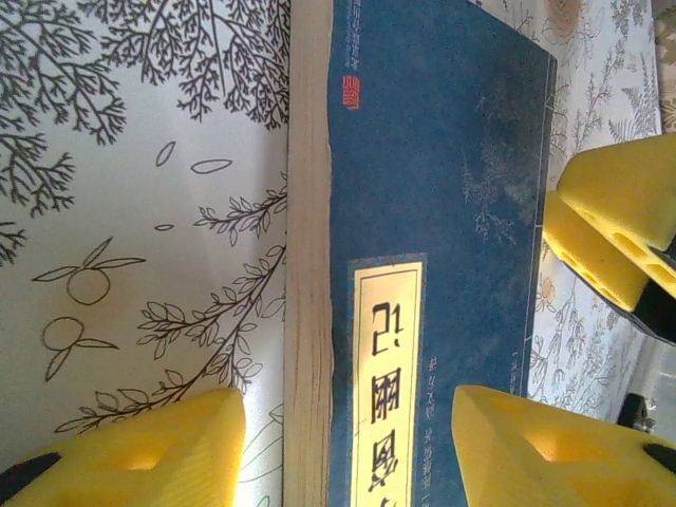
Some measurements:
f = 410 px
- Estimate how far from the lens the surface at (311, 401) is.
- ~10 cm.
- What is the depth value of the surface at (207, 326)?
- ~9 cm.
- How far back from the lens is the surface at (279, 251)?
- ~10 cm.
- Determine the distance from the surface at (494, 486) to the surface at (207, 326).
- ~6 cm.
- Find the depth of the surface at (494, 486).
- ~7 cm.
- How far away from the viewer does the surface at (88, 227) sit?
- ~7 cm.
